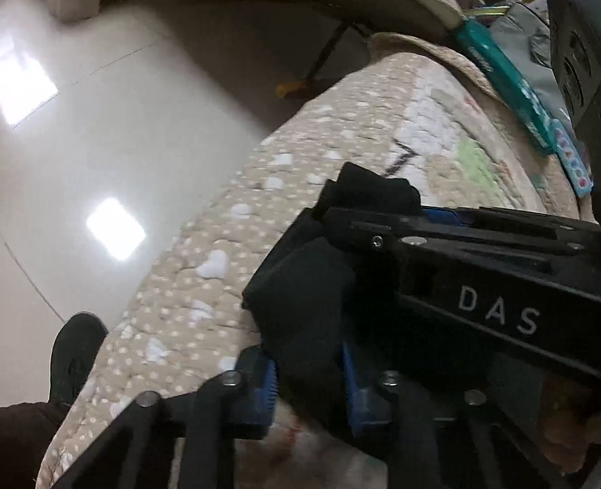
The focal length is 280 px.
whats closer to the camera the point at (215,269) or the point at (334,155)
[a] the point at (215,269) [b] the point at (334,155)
[a] the point at (215,269)
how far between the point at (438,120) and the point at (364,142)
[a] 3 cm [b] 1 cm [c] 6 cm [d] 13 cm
[d] 13 cm
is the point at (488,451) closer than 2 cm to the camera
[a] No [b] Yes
[a] No
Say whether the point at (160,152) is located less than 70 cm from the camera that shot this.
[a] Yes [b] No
[a] Yes
